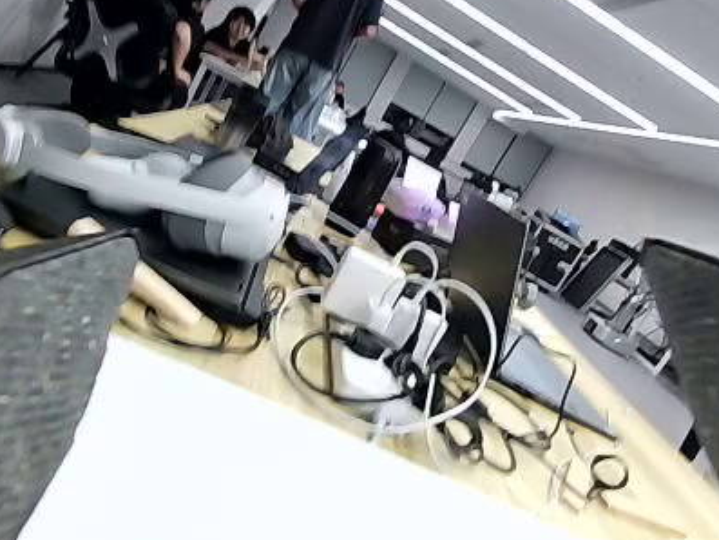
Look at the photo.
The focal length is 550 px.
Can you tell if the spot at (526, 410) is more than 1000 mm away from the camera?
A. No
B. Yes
A. No
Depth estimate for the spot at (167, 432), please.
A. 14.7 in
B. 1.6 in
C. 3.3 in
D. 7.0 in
A. 14.7 in
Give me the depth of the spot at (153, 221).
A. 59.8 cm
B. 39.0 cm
A. 59.8 cm
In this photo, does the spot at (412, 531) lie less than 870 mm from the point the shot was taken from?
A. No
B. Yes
B. Yes
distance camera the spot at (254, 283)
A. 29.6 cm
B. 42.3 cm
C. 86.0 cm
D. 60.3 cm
D. 60.3 cm
